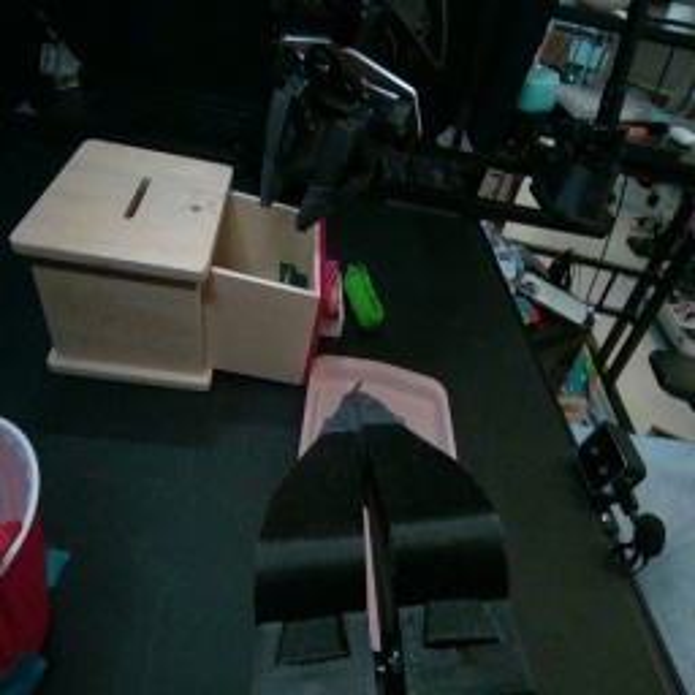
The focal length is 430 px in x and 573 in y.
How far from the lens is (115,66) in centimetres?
72.4

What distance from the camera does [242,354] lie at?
409 mm

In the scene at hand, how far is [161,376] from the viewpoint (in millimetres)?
394

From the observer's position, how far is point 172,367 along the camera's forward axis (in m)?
0.40

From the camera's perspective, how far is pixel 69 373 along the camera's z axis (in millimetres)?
382

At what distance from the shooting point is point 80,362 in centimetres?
38.4
